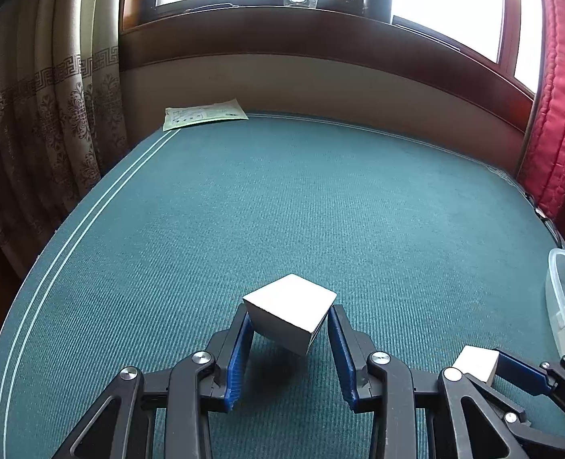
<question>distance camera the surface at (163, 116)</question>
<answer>49.6 cm.</answer>
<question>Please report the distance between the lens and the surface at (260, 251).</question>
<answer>17.9 cm.</answer>
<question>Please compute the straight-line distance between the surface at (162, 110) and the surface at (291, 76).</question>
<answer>30.4 cm.</answer>
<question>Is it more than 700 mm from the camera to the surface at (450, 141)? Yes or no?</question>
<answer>No.</answer>
